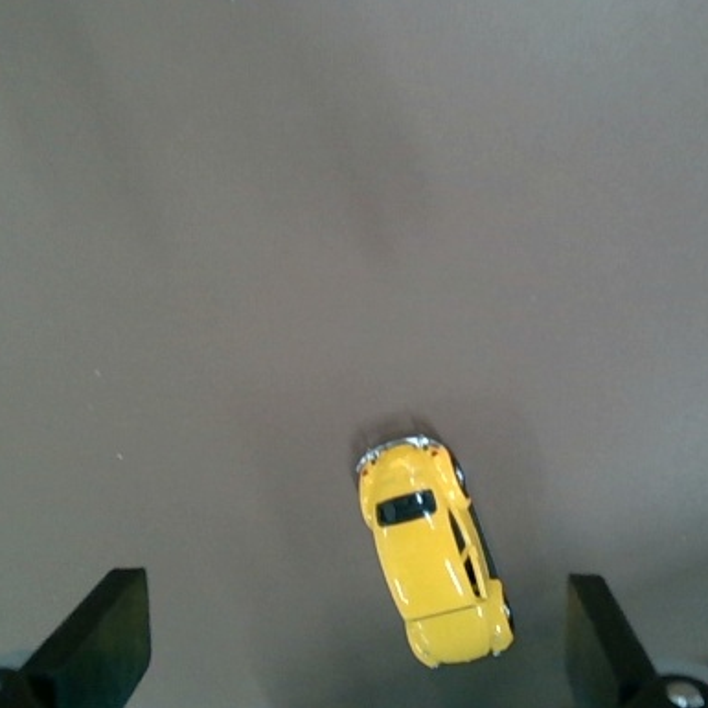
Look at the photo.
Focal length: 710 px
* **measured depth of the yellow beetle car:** 0.301m
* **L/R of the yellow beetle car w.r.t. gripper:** right
